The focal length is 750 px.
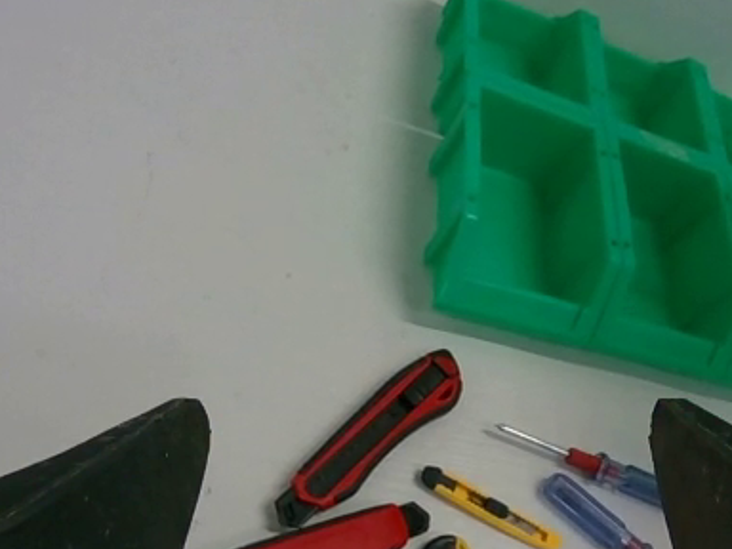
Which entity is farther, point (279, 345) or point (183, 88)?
point (183, 88)

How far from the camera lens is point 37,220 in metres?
0.464

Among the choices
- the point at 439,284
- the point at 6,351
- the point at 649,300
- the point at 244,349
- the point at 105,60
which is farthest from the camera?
the point at 649,300

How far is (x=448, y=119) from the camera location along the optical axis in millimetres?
601

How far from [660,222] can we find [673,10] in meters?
0.229

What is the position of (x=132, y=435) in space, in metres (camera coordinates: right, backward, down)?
(-0.037, -0.122, 0.026)

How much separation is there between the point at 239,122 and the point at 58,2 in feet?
0.491

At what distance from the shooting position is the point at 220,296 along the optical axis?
1.556 feet

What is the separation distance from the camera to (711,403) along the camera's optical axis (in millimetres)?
562

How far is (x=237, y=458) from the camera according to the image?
419 mm

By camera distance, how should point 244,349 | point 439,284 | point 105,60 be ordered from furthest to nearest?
point 105,60, point 439,284, point 244,349

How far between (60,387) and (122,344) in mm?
41

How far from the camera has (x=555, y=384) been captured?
52.1 centimetres

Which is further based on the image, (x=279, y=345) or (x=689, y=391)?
(x=689, y=391)

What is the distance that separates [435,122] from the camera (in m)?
0.633

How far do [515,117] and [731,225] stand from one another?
198 mm

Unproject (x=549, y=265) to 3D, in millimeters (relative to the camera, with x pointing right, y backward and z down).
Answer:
(146, -581, -7)

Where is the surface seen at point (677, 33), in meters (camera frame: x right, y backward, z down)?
(0.317, -0.741, -0.246)

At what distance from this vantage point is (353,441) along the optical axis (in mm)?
429

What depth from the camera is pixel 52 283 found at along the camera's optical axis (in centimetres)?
44.4

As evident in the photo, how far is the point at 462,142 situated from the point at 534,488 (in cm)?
24.7

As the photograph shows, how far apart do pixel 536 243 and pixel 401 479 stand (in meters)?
0.240
